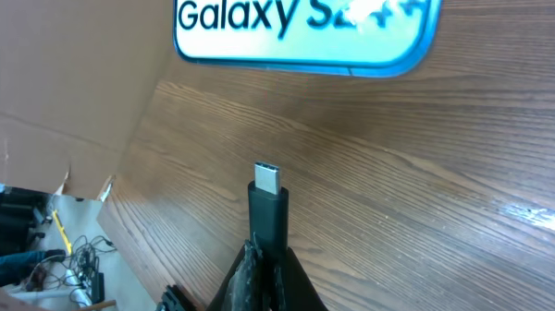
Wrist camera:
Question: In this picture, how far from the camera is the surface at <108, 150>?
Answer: Approx. 79.5cm.

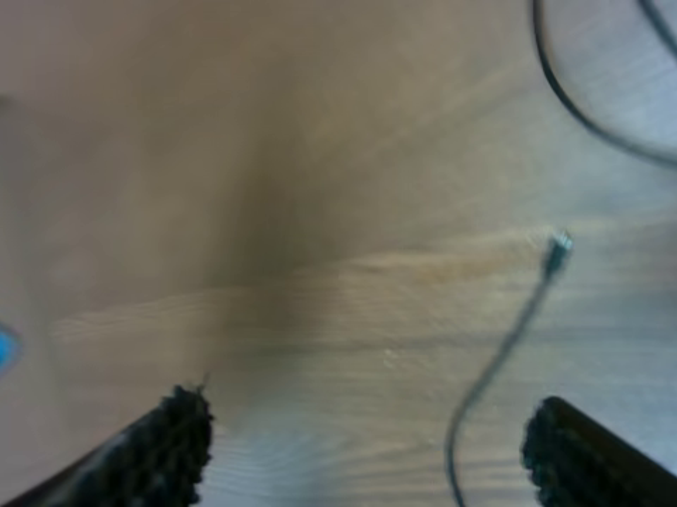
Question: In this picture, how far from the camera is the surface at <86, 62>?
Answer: Approx. 64.3cm.

